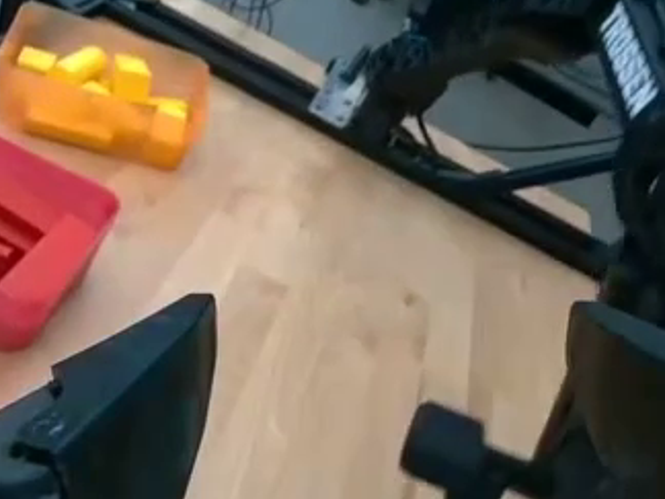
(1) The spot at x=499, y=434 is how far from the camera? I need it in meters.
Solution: 0.594
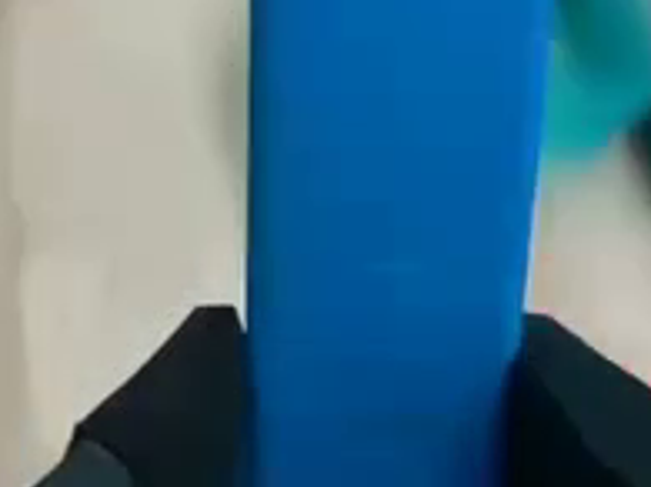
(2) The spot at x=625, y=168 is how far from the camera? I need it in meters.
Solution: 0.530
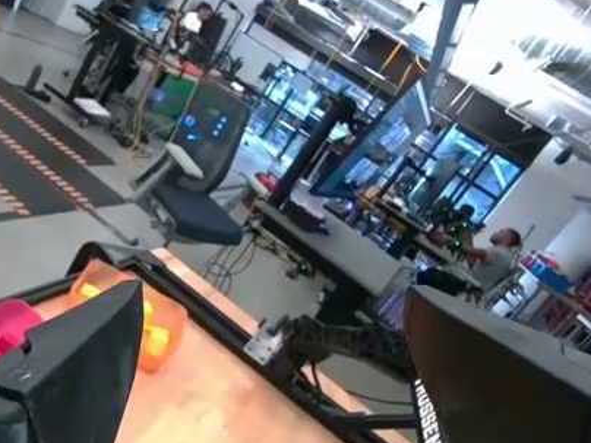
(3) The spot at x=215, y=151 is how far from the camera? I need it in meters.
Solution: 2.650
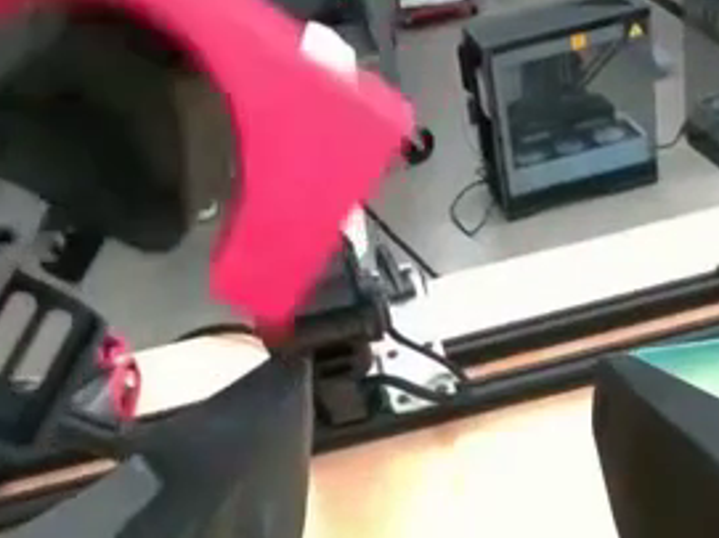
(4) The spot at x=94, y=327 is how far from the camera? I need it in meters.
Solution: 0.187
